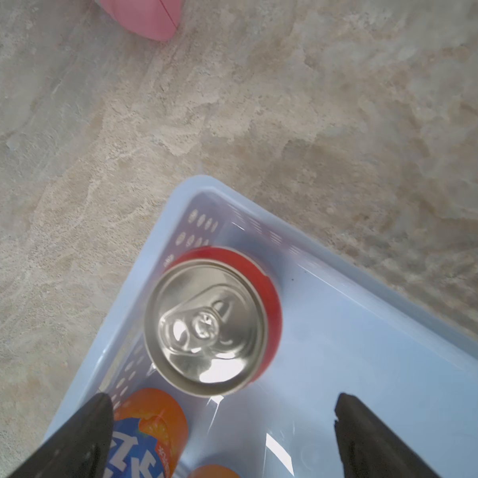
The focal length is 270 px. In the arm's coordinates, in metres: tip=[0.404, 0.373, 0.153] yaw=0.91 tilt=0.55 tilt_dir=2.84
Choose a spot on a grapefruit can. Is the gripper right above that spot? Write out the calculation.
Grapefruit can: at (151, 430)
Spot straight below the gripper: (233, 385)
Gap right in the image ≈ -0.071 m
Gap up in the image ≈ -0.062 m
Image right, in the arm's axes = (cos(yaw), sin(yaw)) = (cos(0.91), sin(0.91)) = (0.614, 0.790)
Image up, in the arm's axes = (-sin(yaw), cos(yaw)) = (-0.790, 0.614)
Move = gap right × image right + gap up × image up = -0.071 × (0.614, 0.790) + (-0.062) × (-0.790, 0.614) = (0.005, -0.094) m
New position = tip + move = (0.404, 0.373) + (0.005, -0.094) = (0.409, 0.279) m
Distance to move = √(0.005² + (-0.094)²) = 0.094 m
Lined up (within 0.02 m)? 0.094 ≥ 0.02, so no
